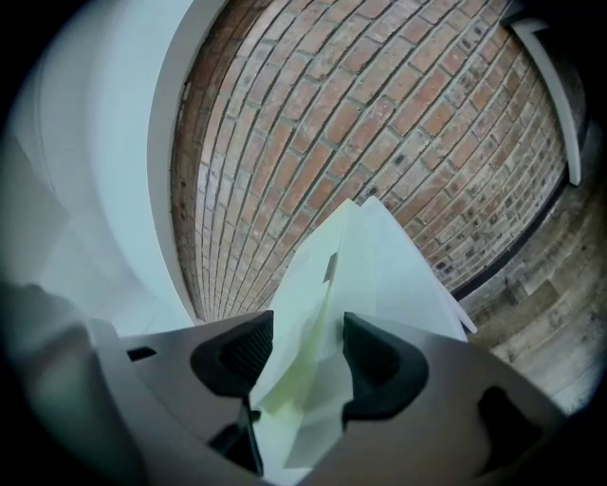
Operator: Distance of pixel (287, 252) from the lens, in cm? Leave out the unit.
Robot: 56.5
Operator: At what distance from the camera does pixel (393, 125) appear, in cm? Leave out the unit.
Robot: 25.8
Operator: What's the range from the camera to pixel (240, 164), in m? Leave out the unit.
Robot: 0.400
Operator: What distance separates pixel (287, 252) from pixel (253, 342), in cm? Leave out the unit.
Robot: 50.0
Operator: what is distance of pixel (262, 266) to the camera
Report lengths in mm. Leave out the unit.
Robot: 655
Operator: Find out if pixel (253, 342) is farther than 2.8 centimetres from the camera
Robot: Yes
